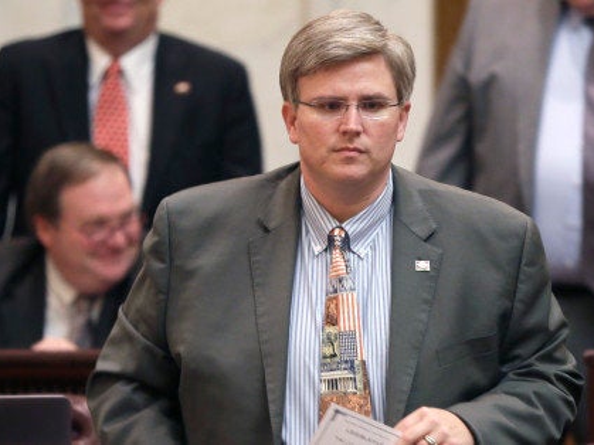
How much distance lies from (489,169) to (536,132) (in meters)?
0.24

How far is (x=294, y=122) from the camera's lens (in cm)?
785

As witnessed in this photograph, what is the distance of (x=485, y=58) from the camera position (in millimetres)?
12176

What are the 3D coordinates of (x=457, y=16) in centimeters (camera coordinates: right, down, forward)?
(64, -82, 1659)

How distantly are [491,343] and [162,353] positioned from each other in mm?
620

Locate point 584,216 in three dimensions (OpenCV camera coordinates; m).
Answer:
(0.81, -0.02, 11.81)

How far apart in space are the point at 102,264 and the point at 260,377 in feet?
14.6

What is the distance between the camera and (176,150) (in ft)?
43.3

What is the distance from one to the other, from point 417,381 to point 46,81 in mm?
5965

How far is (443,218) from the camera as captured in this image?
7.96 metres

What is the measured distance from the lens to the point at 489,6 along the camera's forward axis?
1232 centimetres

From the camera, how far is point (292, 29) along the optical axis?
629 inches

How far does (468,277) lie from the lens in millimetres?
7818

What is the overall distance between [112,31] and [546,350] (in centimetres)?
573

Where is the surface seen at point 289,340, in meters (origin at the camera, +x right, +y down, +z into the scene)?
(-0.01, 0.22, 7.73)

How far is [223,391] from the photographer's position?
7.68m

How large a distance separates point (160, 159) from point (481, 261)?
211 inches

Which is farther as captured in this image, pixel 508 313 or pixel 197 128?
pixel 197 128

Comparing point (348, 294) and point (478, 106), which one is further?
point (478, 106)

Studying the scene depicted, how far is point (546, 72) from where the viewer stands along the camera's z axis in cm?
1199
